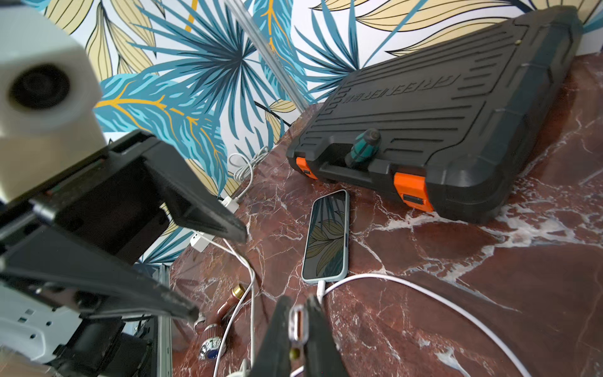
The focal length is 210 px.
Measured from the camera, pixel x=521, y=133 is 202 mm away.
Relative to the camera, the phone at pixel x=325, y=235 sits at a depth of 344 mm.
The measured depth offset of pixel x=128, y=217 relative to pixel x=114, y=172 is 20 mm.
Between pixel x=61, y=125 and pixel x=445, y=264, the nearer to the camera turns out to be pixel x=61, y=125.
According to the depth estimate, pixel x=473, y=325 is 186 mm from the camera.
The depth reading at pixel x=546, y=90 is 218 mm.
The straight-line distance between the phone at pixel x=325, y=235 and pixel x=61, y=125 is 311 mm.
